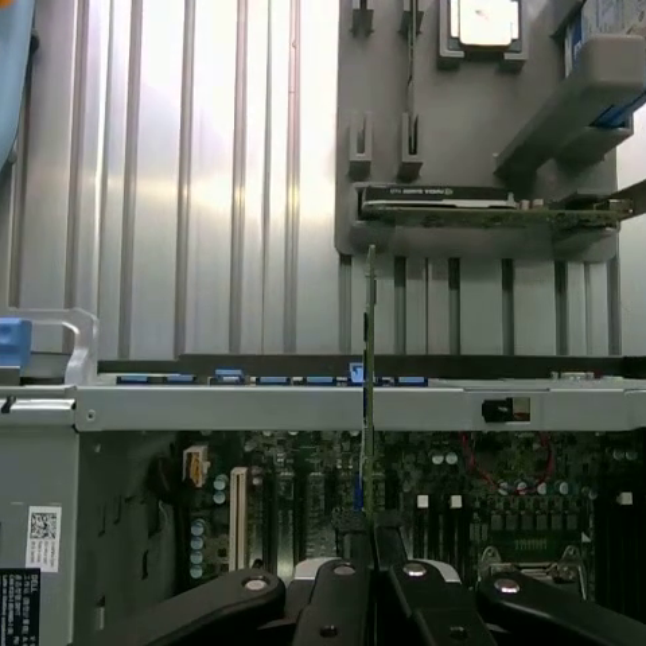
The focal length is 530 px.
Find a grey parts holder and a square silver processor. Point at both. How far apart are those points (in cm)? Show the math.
Grey parts holder: pixel (427, 124), depth ≈ 38.7 cm
Square silver processor: pixel (483, 23), depth ≈ 38.1 cm
Difference in the image plane ≈ 8.2 cm
Depth difference = 38.7 - 38.1 = 0.6 cm
Total distance = √(difference in the image plane² + depth difference²) = √(8.2² + 0.6²) = 8.2 cm
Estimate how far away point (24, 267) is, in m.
0.377
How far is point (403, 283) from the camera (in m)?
0.388
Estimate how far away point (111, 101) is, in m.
0.389
